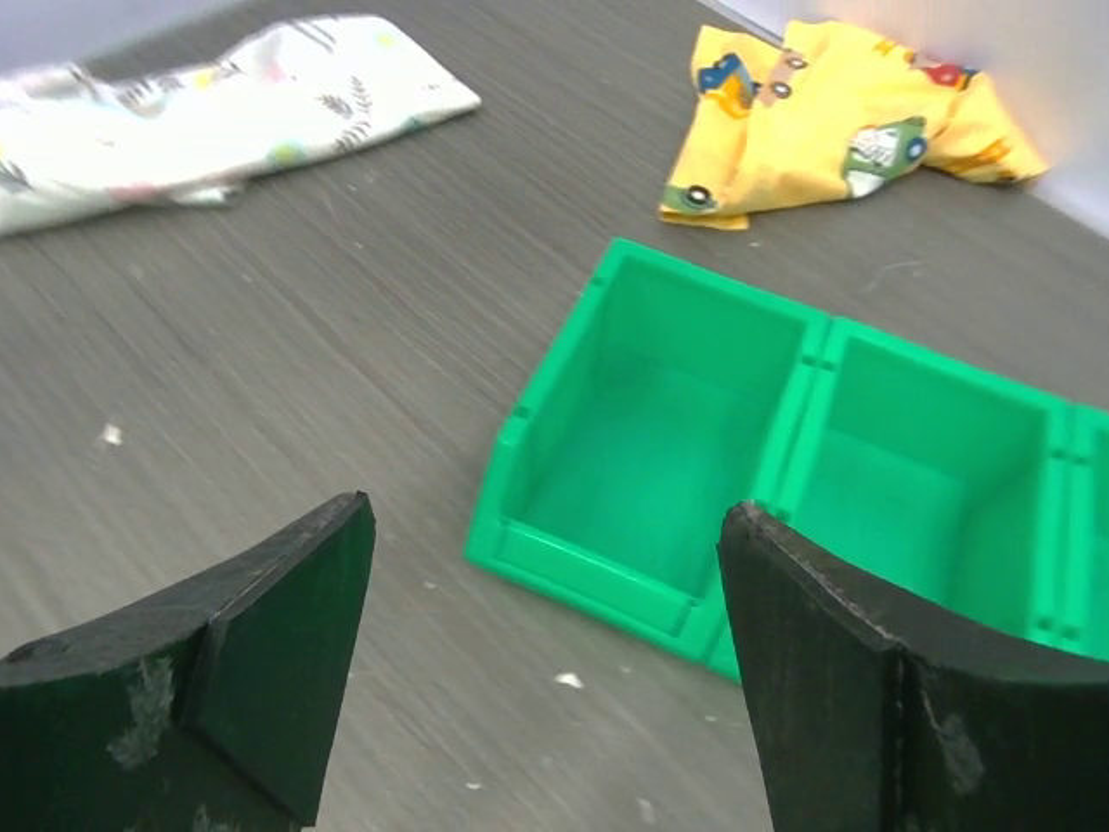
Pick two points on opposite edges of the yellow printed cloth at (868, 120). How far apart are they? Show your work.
True size ≈ 23.5 cm
Edge pixels: (690, 131), (1005, 112)
Apparent size = √((1005 - 690)² + (131 - 112)²) = 316 px
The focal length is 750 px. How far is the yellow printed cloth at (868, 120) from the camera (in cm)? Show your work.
Distance from the camera = focal length · true size / apparent size = 750 · 23.5 / 316 = 55.8 cm
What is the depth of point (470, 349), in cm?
45.5
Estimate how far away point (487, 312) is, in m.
0.470
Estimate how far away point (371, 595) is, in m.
0.371
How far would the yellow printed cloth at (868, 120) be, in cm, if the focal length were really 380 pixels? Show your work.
Distance from the camera = focal length · true size / apparent size = 380 · 23.5 / 316 = 28.3 cm
